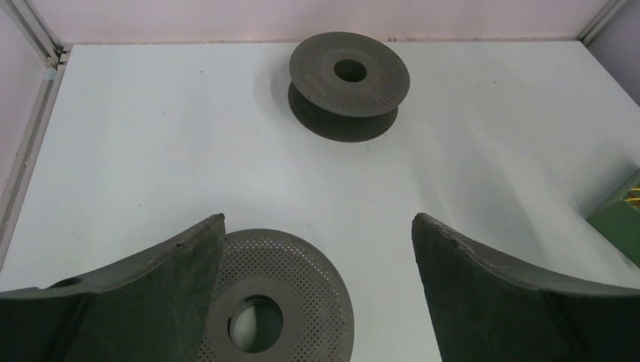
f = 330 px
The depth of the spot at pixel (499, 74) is 0.679 metres.
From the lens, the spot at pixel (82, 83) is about 0.532 metres away.
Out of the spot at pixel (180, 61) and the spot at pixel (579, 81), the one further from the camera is the spot at pixel (579, 81).
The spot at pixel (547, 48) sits 0.750 metres from the camera.
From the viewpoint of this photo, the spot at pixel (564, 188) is 0.541 metres away.
